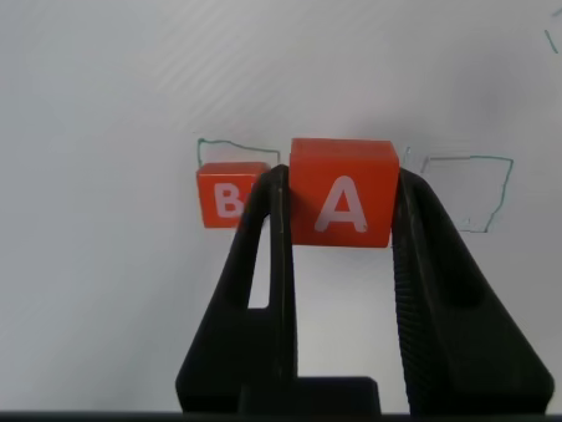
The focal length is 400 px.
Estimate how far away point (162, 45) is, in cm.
17.7
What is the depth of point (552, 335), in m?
0.229
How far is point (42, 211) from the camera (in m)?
0.213
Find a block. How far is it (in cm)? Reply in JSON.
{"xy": [342, 171], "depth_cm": 10.9}
